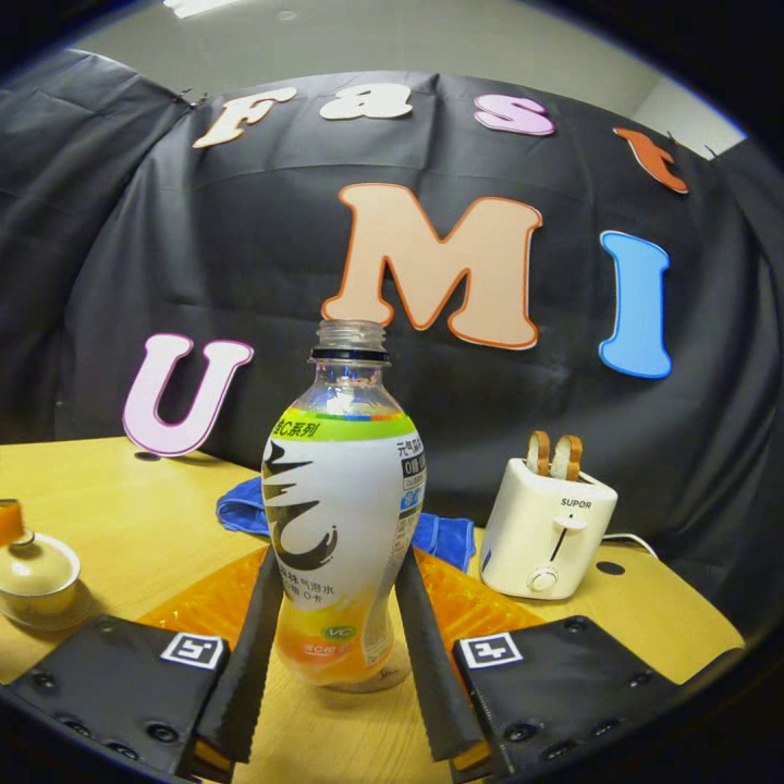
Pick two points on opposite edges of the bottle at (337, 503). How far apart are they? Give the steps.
True size ≈ 5.5 cm
Opposite edges: (265, 507), (423, 499)
Size in the image = √((423 − 265)² + (507 − 499)²) = 158 px
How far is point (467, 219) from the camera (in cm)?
52.0
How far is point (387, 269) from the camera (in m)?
0.564
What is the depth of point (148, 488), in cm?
49.7
